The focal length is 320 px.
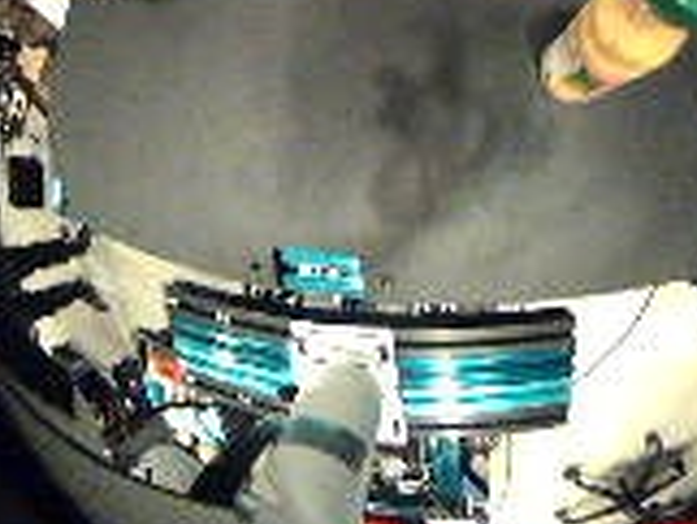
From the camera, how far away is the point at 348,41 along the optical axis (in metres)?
0.295

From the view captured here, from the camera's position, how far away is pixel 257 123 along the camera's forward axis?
34.4 centimetres

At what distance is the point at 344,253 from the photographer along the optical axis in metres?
0.354

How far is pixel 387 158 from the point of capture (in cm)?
31.4

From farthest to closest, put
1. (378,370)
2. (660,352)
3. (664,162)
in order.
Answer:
(660,352), (378,370), (664,162)

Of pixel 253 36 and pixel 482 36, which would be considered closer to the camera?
pixel 482 36

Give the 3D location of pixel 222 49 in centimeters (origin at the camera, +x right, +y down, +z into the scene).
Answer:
(-16.2, -21.2, 33.8)

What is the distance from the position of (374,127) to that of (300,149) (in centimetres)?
7.9

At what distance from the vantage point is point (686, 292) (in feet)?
3.043

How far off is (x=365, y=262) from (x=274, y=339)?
0.260m

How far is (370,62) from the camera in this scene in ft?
0.964

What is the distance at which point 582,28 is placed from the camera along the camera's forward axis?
0.133 m

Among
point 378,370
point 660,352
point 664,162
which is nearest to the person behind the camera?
point 664,162

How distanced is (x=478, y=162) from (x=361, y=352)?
0.304 meters

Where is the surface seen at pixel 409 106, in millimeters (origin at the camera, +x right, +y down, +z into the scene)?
(52, -145, 294)

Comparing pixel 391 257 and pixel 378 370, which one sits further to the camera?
pixel 378 370

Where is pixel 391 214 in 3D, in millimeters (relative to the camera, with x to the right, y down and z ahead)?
(41, -45, 327)

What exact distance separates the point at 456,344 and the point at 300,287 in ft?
0.684

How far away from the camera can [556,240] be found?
290 millimetres

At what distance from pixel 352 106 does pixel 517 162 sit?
17.3cm

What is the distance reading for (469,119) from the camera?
28.1 cm

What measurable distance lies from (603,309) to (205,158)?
1256mm

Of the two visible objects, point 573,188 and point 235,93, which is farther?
point 235,93
